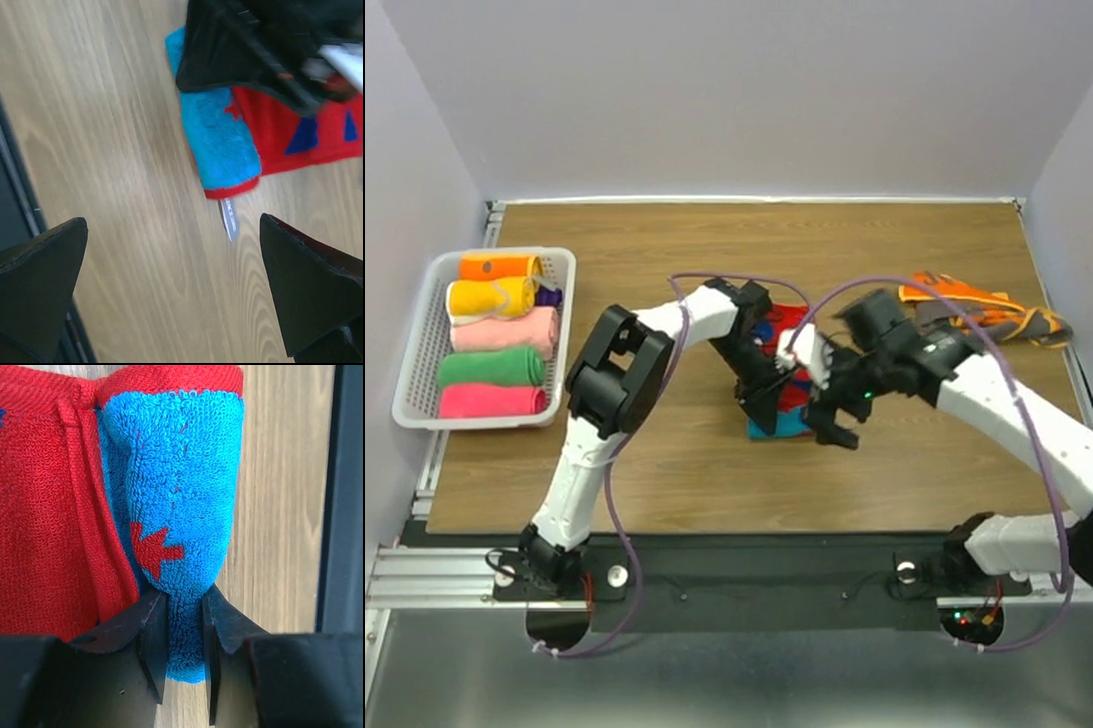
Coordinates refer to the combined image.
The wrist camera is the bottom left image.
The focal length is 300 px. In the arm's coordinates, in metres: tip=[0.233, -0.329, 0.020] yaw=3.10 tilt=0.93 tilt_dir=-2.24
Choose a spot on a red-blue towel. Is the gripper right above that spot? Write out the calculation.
Red-blue towel: pixel (35, 524)
Spot straight below the gripper: (171, 578)
Offset right in the picture ≈ -0.063 m
Offset up in the picture ≈ 0.033 m
Picture right, in the arm's axes = (cos(yaw), sin(yaw)) = (cos(3.10), sin(3.10)) = (-0.999, 0.042)
Picture up, in the arm's axes = (-sin(yaw), cos(yaw)) = (-0.042, -0.999)
Move = offset right × picture right + offset up × picture up = -0.063 × (-0.999, 0.042) + 0.033 × (-0.042, -0.999) = (0.062, -0.036) m
Target = tip + move = (0.233, -0.329) + (0.062, -0.036) = (0.295, -0.365) m
Length of the move = √(0.062² + (-0.036)²) = 0.072 m
Lined up (within 0.02 m)? 0.072 ≥ 0.02, so no
